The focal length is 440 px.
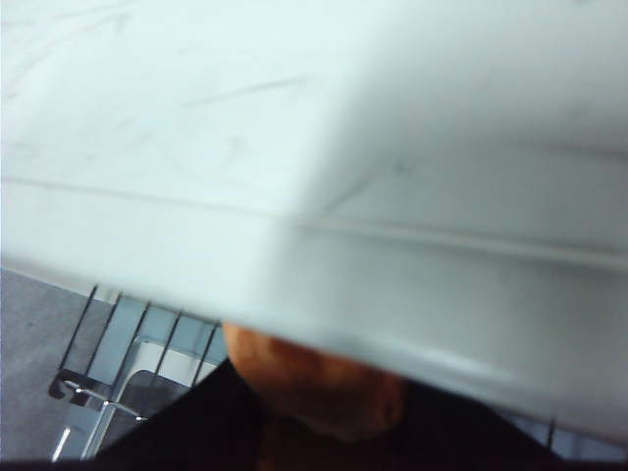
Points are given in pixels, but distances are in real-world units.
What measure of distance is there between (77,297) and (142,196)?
34.8cm

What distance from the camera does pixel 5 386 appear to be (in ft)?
1.185

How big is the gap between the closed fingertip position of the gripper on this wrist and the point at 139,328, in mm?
204

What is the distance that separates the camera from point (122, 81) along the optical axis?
0.274 ft

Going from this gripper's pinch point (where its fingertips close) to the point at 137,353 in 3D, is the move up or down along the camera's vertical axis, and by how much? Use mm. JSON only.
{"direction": "down", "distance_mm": 46}

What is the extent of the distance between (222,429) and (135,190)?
0.045 metres

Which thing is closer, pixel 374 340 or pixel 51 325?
pixel 374 340

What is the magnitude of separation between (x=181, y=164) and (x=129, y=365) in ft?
0.825

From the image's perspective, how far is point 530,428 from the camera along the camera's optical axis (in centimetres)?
17.3

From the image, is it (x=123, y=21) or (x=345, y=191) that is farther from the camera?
(x=123, y=21)

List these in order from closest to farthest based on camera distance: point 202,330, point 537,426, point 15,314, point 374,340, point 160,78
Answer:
point 374,340 < point 160,78 < point 537,426 < point 202,330 < point 15,314

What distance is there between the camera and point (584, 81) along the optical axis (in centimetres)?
5.3

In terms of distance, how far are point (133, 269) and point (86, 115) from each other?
63 millimetres

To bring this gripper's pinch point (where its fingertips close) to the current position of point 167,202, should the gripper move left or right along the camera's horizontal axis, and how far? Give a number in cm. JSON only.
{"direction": "left", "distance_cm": 2.5}

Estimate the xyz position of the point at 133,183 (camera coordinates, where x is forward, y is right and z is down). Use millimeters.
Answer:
(74, -31, -8)

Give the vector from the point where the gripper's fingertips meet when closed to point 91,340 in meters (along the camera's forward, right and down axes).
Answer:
(0.217, -0.177, 0.052)

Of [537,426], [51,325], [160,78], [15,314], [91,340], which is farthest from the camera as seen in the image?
[15,314]

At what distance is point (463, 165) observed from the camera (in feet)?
0.184

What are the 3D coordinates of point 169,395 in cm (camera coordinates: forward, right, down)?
(27.3, -9.4, 9.9)

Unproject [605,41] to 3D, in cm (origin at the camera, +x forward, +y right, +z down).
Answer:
(5.5, 3.5, -2.4)

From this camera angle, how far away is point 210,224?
67 millimetres

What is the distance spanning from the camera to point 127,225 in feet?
0.240

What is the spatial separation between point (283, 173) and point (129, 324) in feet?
0.857

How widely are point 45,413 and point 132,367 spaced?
11.0 cm

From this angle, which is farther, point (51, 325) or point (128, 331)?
point (51, 325)

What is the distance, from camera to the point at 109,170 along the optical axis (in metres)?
0.078

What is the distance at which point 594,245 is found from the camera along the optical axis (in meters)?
0.048
